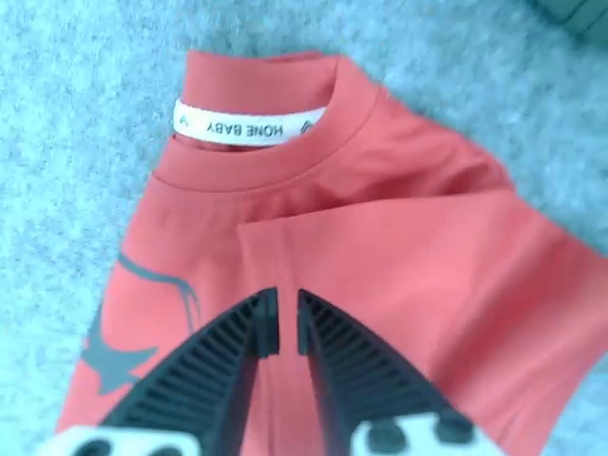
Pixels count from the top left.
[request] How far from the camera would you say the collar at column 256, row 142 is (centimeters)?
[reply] I'd say 15.1 centimeters.
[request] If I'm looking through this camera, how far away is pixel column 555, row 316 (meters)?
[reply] 0.148 meters from the camera.
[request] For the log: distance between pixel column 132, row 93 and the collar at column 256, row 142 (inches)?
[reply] About 2.9 inches.
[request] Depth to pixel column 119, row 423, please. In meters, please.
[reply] That's 0.080 meters.
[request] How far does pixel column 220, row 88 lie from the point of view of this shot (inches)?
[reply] About 5.9 inches from the camera.
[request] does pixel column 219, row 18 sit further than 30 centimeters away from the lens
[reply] Nope
